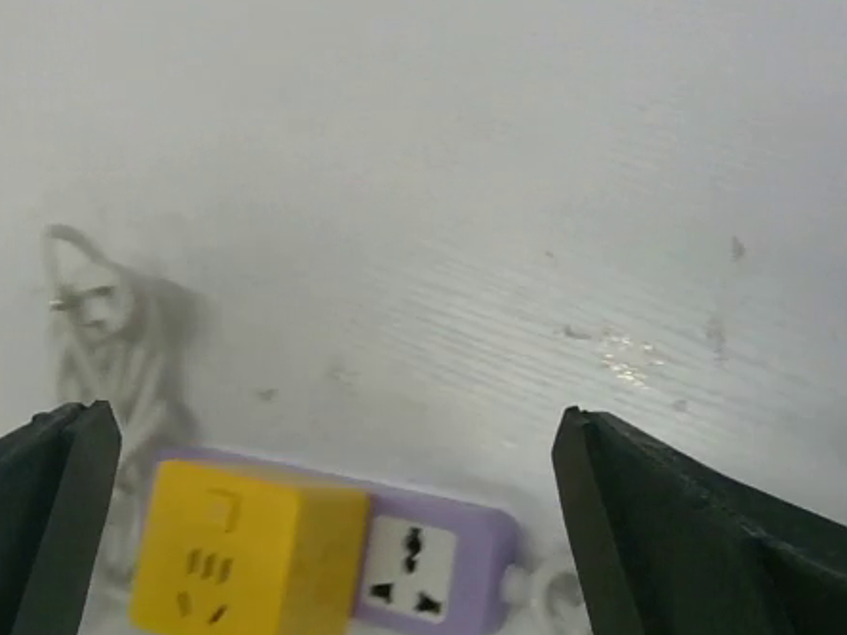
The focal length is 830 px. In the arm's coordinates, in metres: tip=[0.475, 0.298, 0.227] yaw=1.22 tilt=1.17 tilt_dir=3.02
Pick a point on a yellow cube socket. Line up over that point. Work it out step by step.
Yellow cube socket: at (256, 529)
Where the gripper would land: (581, 476)
Offset right in the image ≈ -0.087 m
Offset up in the image ≈ -0.019 m
Image right, in the arm's axes = (cos(yaw), sin(yaw)) = (cos(1.22), sin(1.22)) = (0.344, 0.939)
Image up, in the arm's axes = (-sin(yaw), cos(yaw)) = (-0.939, 0.344)
Move = offset right × image right + offset up × image up = -0.087 × (0.344, 0.939) + (-0.019) × (-0.939, 0.344) = (-0.012, -0.088) m
Goal = tip + move = (0.475, 0.298) + (-0.012, -0.088) = (0.463, 0.210) m
Length of the move = √((-0.012)² + (-0.088)²) = 0.089 m
Lined up before moving (within 0.02 m)? 0.089 ≥ 0.02, so no
